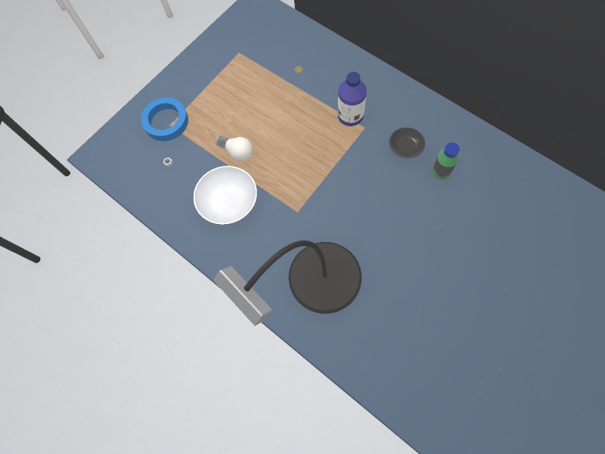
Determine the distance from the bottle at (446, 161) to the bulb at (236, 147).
18.3 inches

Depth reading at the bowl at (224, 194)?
42.9 inches

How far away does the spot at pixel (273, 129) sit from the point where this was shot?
45.2 inches

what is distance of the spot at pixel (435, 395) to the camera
36.1 inches

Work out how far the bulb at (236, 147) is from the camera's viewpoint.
42.4 inches

